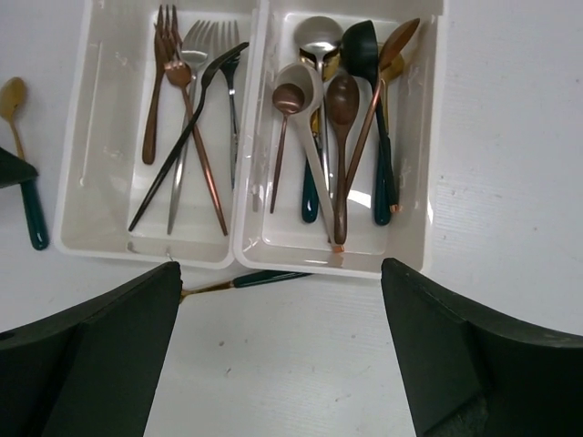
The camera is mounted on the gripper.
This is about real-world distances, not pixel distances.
(1) How much distance lies between point <503, 386> and point <432, 210>, point to point?
Solution: Straight line: 8 inches.
(2) Can you tell me which is farther away, point <70, 71> or point <403, 232>?
Solution: Farther: point <70, 71>
(3) Report the depth value at point <311, 163>.
Solution: It's 13 inches away.
(4) Please tell me whether point <503, 386> or point <148, 351> is farther from the camera.
Solution: Farther: point <148, 351>
(5) If I drew a straight line from point <311, 163> to point <403, 232>, how long would it be?
Solution: Around 4 inches.
